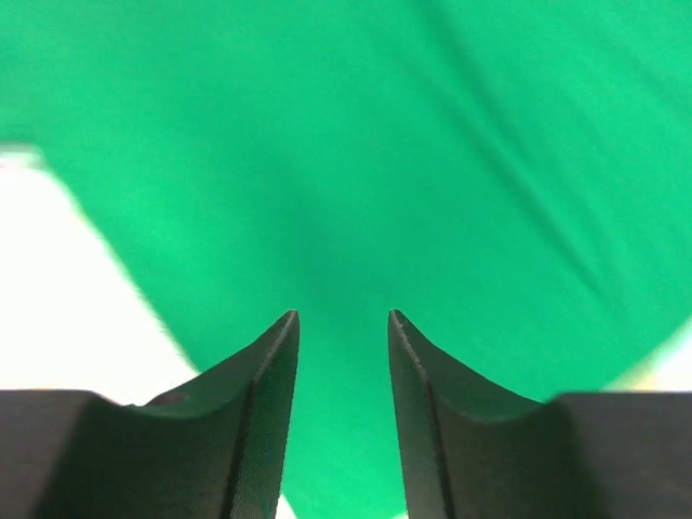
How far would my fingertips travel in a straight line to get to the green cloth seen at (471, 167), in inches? My estimate: 7.6 inches.
